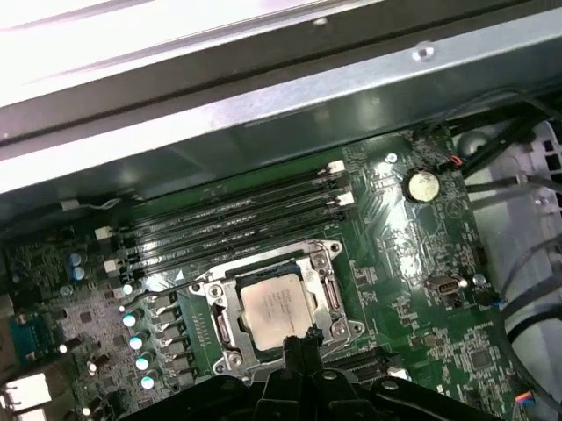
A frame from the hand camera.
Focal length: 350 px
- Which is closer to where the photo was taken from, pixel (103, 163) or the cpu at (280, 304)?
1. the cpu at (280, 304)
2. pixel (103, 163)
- 2. pixel (103, 163)
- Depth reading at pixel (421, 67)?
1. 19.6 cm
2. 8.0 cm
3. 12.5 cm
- 2. 8.0 cm
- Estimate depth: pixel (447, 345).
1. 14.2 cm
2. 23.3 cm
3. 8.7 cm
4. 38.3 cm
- 2. 23.3 cm
